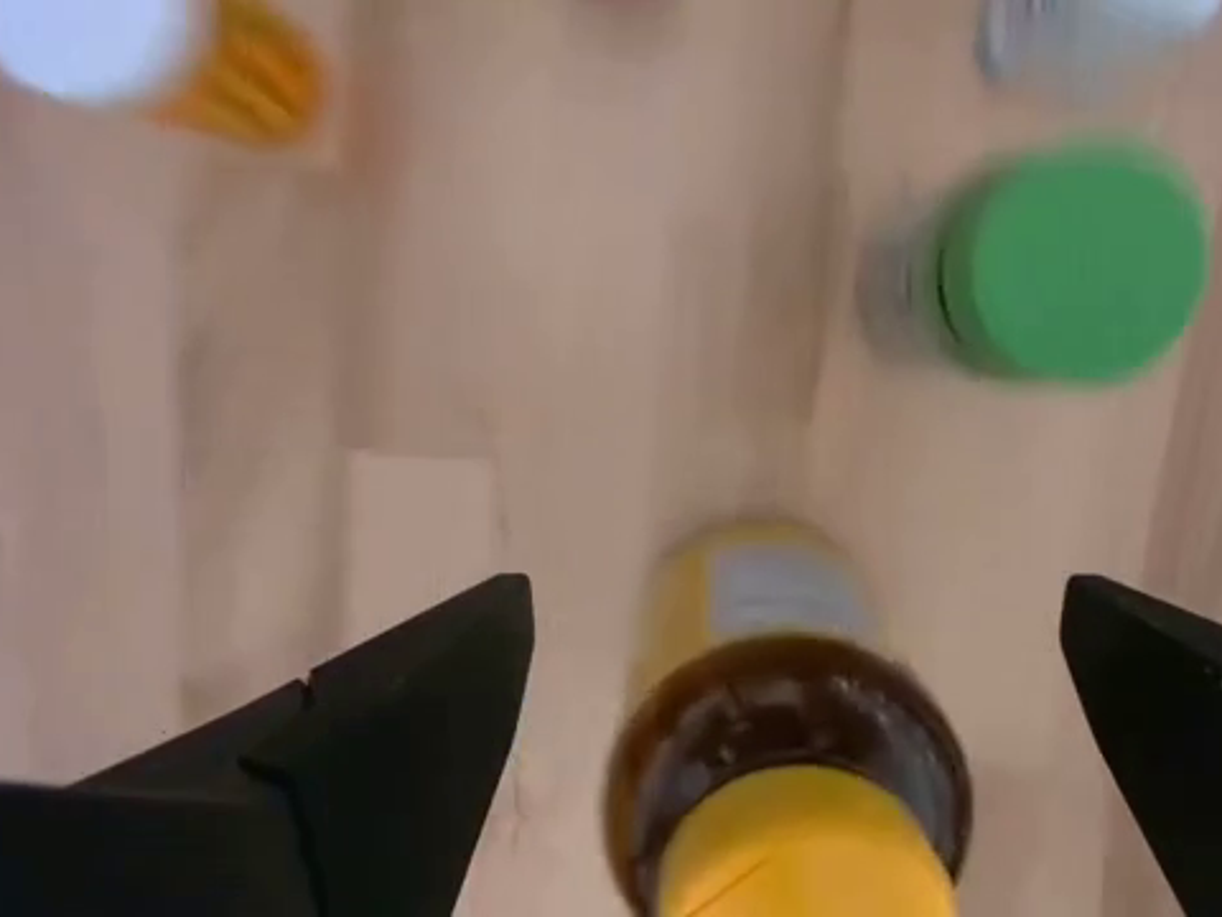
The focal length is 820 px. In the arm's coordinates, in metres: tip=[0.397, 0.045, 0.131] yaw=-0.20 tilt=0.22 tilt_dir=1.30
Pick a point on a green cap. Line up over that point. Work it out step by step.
Green cap: at (1078, 238)
Spot straight below the gripper: (759, 461)
Gap right in the image ≈ 0.051 m
Gap up in the image ≈ 0.053 m
Image right, in the arm's axes = (cos(yaw), sin(yaw)) = (cos(-0.20), sin(-0.20)) = (0.980, -0.199)
Image up, in the arm's axes = (-sin(yaw), cos(yaw)) = (0.199, 0.980)
Move = gap right · image right + gap up · image up = 0.051 · (0.980, -0.199) + 0.053 · (0.199, 0.980) = (0.061, 0.042) m
Goal = tip + move = (0.397, 0.045) + (0.061, 0.042) = (0.458, 0.087) m
Distance to move = √(0.061² + 0.042²) = 0.074 m
Lined up before moving (within 0.02 m)? 0.074 ≥ 0.02, so no
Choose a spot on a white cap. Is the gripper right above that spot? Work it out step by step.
White cap: at (92, 52)
Spot straight below the gripper: (759, 461)
Gap right in the image ≈ -0.134 m
Gap up in the image ≈ 0.090 m
Image right, in the arm's axes = (cos(yaw), sin(yaw)) = (cos(-0.20), sin(-0.20)) = (0.980, -0.199)
Image up, in the arm's axes = (-sin(yaw), cos(yaw)) = (0.199, 0.980)
Move = gap right · image right + gap up · image up = -0.134 · (0.980, -0.199) + 0.090 · (0.199, 0.980) = (-0.113, 0.115) m
Goal = tip + move = (0.397, 0.045) + (-0.113, 0.115) = (0.284, 0.160) m
Distance to move = √((-0.113)² + 0.115²) = 0.161 m
Lined up (within 0.02 m)? 0.161 ≥ 0.02, so no
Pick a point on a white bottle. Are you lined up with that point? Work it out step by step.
White bottle: at (1067, 47)
Spot straight below the gripper: (759, 461)
Gap right in the image ≈ 0.085 m
Gap up in the image ≈ 0.117 m
Image right, in the arm's axes = (cos(yaw), sin(yaw)) = (cos(-0.20), sin(-0.20)) = (0.980, -0.199)
Image up, in the arm's axes = (-sin(yaw), cos(yaw)) = (0.199, 0.980)
Move = gap right · image right + gap up · image up = 0.085 · (0.980, -0.199) + 0.117 · (0.199, 0.980) = (0.107, 0.098) m
Goal = tip + move = (0.397, 0.045) + (0.107, 0.098) = (0.504, 0.143) m
Distance to move = √(0.107² + 0.098²) = 0.145 m
Lined up (within 0.02 m)? 0.145 ≥ 0.02, so no
